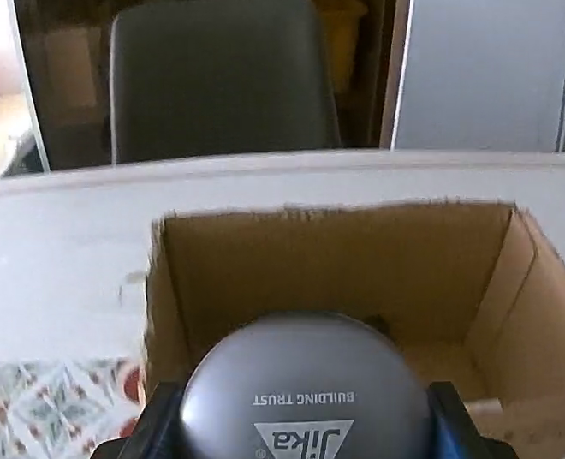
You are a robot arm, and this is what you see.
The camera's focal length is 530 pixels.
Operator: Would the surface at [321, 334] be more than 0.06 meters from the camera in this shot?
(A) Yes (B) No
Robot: (A)
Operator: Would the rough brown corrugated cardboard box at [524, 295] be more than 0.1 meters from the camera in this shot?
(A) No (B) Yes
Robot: (B)
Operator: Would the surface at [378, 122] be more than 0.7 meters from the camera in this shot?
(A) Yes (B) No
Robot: (A)
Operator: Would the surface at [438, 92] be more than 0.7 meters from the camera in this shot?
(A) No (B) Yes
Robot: (B)
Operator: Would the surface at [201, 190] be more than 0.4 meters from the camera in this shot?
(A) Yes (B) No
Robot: (A)
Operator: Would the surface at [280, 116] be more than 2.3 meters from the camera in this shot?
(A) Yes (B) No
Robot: (B)
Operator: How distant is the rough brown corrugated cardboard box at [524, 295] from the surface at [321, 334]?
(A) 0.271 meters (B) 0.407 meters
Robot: (A)
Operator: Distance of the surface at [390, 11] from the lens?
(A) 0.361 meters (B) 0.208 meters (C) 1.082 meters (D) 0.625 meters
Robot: (C)
